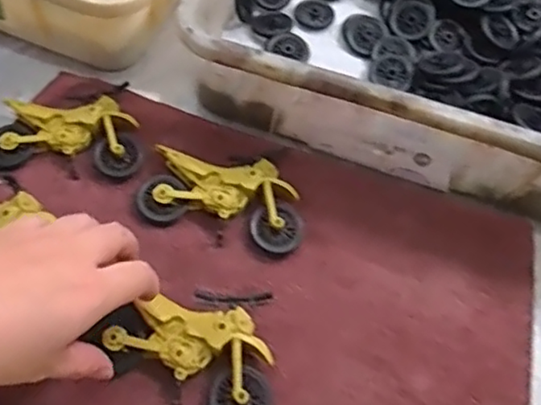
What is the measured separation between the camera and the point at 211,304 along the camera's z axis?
16.16 inches

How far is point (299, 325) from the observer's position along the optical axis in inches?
16.58

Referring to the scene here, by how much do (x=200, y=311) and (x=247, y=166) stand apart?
11.1cm

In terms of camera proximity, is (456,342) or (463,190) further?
(463,190)

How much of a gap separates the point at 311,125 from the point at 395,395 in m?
0.190

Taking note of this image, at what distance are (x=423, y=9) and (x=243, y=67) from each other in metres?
0.222

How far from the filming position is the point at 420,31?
55.5 cm

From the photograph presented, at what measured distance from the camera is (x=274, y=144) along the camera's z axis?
0.483 meters

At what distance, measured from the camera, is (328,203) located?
18.44 inches

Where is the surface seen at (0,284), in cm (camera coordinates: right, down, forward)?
(-12.4, 3.7, 27.8)

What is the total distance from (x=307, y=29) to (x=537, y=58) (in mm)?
194

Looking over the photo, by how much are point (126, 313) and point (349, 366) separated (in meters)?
0.144

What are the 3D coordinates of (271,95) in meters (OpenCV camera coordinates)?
(0.000, -0.081, 0.453)

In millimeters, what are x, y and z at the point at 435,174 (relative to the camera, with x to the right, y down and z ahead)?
(119, -23, 468)

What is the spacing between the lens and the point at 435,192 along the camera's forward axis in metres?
0.494

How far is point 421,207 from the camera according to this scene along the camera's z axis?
48.7 cm

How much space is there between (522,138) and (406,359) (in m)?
0.160

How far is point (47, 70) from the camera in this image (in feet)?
1.638

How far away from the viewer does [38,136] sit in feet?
1.470
